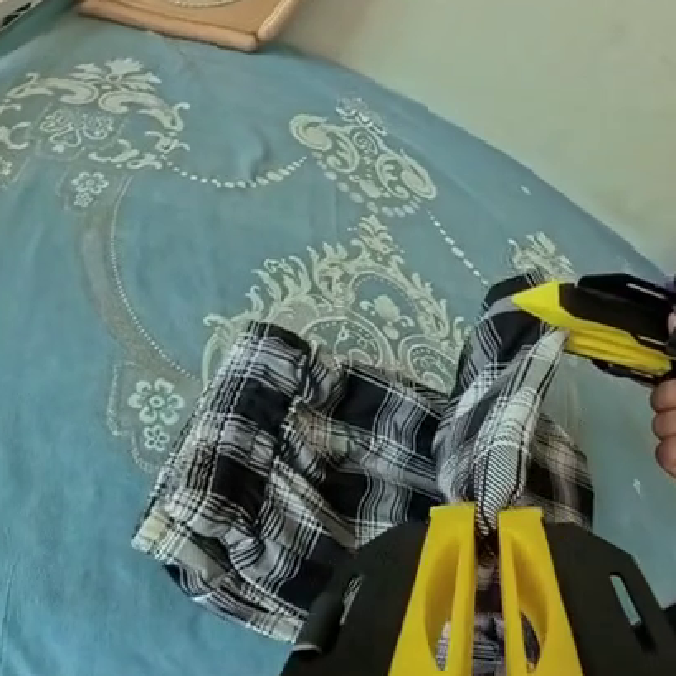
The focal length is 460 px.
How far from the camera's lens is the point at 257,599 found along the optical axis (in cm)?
29.2

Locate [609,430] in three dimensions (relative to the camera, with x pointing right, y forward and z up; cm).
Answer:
(44.0, 67.1, -13.0)

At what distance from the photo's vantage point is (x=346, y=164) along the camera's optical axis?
30.79 inches

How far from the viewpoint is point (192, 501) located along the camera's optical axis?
29.5 cm

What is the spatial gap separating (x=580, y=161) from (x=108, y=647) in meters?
1.433

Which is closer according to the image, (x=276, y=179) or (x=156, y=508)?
(x=156, y=508)

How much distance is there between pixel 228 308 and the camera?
0.492 m

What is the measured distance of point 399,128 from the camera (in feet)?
3.175

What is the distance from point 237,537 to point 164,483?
0.223 ft

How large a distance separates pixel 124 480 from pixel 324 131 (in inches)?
26.51

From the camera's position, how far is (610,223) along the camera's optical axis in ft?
4.416

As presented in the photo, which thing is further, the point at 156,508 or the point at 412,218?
the point at 412,218

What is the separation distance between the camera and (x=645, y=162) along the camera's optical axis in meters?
1.175

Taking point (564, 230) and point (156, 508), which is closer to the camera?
point (156, 508)

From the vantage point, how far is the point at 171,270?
497 mm

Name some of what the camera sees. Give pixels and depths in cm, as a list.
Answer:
- black plaid pants (349, 463): 38.9 cm

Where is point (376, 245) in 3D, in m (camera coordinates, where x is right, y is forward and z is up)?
(0.048, 0.675, 0.130)

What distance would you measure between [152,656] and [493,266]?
0.744 m
